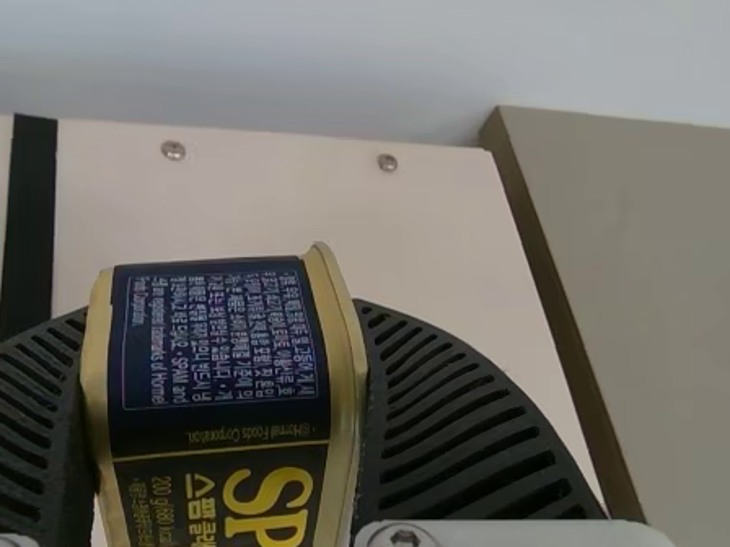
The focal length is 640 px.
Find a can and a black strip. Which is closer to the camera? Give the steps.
Can: pixel (228, 435), depth ~ 9.9 cm
Black strip: pixel (26, 223), depth ~ 32.3 cm
Comparison: 9.9 < 32.3
Answer: can
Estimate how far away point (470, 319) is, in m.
0.367
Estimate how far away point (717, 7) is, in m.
0.417
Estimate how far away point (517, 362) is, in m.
0.364
